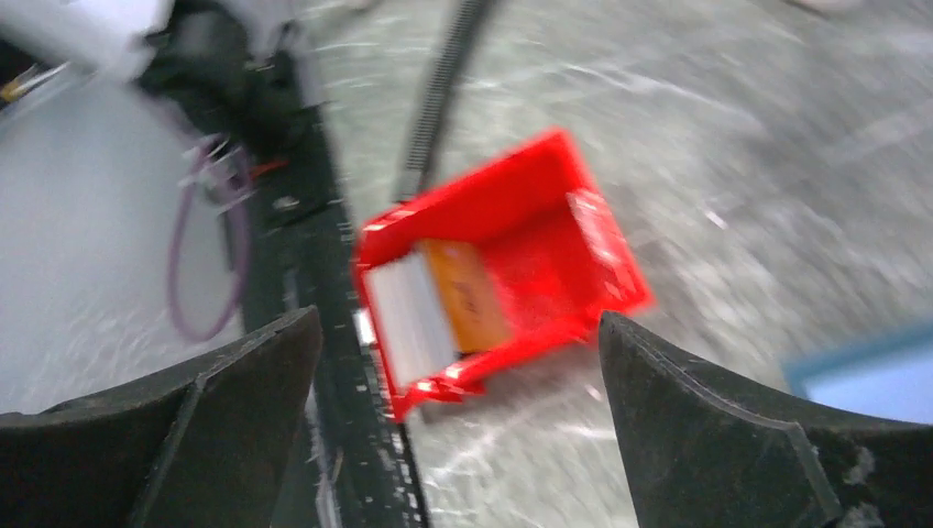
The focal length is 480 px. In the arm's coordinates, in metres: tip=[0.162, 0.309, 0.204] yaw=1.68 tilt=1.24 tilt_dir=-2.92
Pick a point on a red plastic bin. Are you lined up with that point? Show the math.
Red plastic bin: pixel (526, 208)
Going straight down, the gripper lands at: (557, 382)
Offset right in the picture ≈ -0.010 m
Offset up in the picture ≈ 0.119 m
Picture right, in the arm's axes = (cos(yaw), sin(yaw)) = (cos(1.68), sin(1.68)) = (-0.109, 0.994)
Picture up, in the arm's axes = (-sin(yaw), cos(yaw)) = (-0.994, -0.109)
Move = offset right · picture right + offset up · picture up = -0.010 · (-0.109, 0.994) + 0.119 · (-0.994, -0.109) = (-0.117, -0.023) m
Target = tip + move = (0.162, 0.309) + (-0.117, -0.023) = (0.045, 0.286) m
Distance to move = √((-0.117)² + (-0.023)²) = 0.119 m
Lined up (within 0.02 m)? 0.119 ≥ 0.02, so no
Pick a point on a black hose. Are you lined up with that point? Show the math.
Black hose: pixel (426, 138)
Going straight down, the gripper lands at: (557, 382)
Offset right in the picture ≈ -0.092 m
Offset up in the picture ≈ 0.196 m
Picture right, in the arm's axes = (cos(yaw), sin(yaw)) = (cos(1.68), sin(1.68)) = (-0.109, 0.994)
Picture up, in the arm's axes = (-sin(yaw), cos(yaw)) = (-0.994, -0.109)
Move = offset right · picture right + offset up · picture up = -0.092 · (-0.109, 0.994) + 0.196 · (-0.994, -0.109) = (-0.185, -0.113) m
Target = tip + move = (0.162, 0.309) + (-0.185, -0.113) = (-0.023, 0.196) m
Distance to move = √((-0.185)² + (-0.113)²) = 0.217 m
Lined up (within 0.02 m)? 0.217 ≥ 0.02, so no
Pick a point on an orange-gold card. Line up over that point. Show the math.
Orange-gold card: pixel (471, 303)
Going straight down, the gripper lands at: (557, 382)
Offset right in the picture ≈ -0.051 m
Offset up in the picture ≈ 0.053 m
Picture right, in the arm's axes = (cos(yaw), sin(yaw)) = (cos(1.68), sin(1.68)) = (-0.109, 0.994)
Picture up, in the arm's axes = (-sin(yaw), cos(yaw)) = (-0.994, -0.109)
Move = offset right · picture right + offset up · picture up = -0.051 · (-0.109, 0.994) + 0.053 · (-0.994, -0.109) = (-0.047, -0.056) m
Target = tip + move = (0.162, 0.309) + (-0.047, -0.056) = (0.115, 0.253) m
Distance to move = √((-0.047)² + (-0.056)²) = 0.073 m
Already lined up (within 0.02 m)? 0.073 ≥ 0.02, so no
